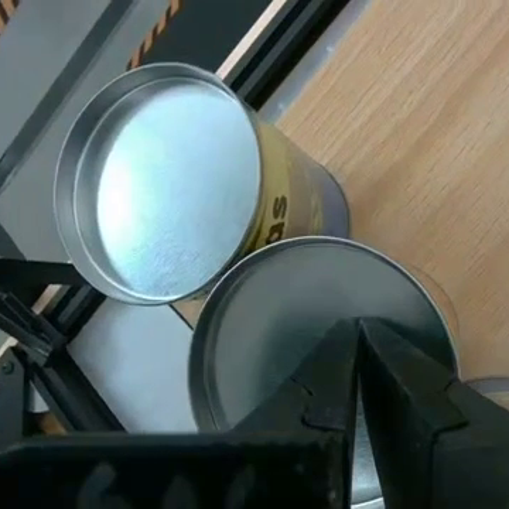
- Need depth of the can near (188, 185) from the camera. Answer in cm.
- 12.1 centimeters.
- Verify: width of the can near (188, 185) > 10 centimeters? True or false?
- False.
